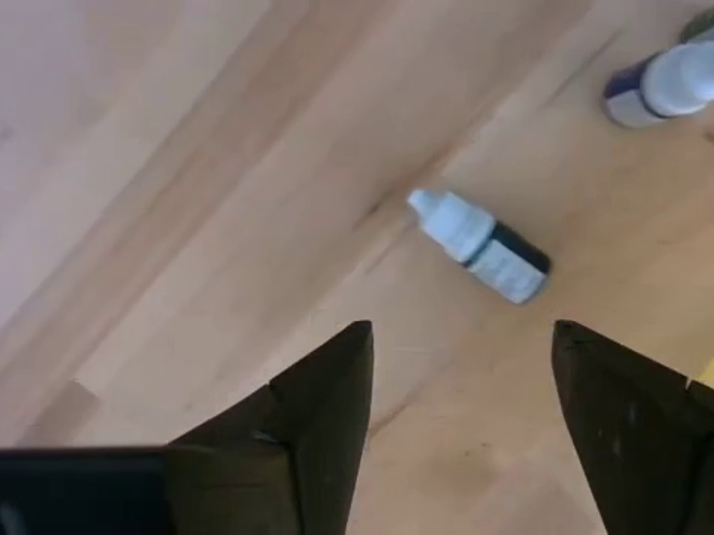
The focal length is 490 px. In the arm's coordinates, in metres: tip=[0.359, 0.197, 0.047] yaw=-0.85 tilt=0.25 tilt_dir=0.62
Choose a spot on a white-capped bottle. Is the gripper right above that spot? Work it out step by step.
White-capped bottle: pixel (481, 242)
Where the gripper would land: (454, 301)
Gap right in the image ≈ 0.006 m
Gap up in the image ≈ 0.021 m
Image right, in the arm's axes = (cos(yaw), sin(yaw)) = (cos(-0.85), sin(-0.85)) = (0.660, -0.751)
Image up, in the arm's axes = (-sin(yaw), cos(yaw)) = (0.751, 0.660)
Move = gap right * image right + gap up * image up = 0.006 * (0.660, -0.751) + 0.021 * (0.751, 0.660) = (0.020, 0.009) m
Target = tip + move = (0.359, 0.197) + (0.020, 0.009) = (0.379, 0.206) m
Distance to move = sqrt(0.020^2 + 0.009^2) = 0.022 m
Lined up (within 0.02 m)? 0.022 >= 0.02, so no
